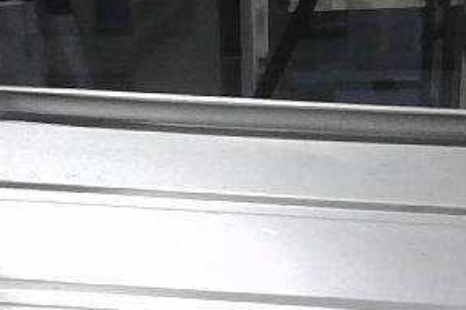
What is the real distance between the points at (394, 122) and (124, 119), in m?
0.097
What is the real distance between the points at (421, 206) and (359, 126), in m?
0.046
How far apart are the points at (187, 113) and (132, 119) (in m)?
0.020
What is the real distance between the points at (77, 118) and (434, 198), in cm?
13.0
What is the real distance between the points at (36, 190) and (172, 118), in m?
0.058
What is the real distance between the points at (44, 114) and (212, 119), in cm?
6.1
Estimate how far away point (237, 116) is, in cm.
28.5
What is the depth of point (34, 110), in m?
0.285
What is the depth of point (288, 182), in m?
0.262
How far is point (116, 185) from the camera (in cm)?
25.6
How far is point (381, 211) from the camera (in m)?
0.253
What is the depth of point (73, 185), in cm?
25.4
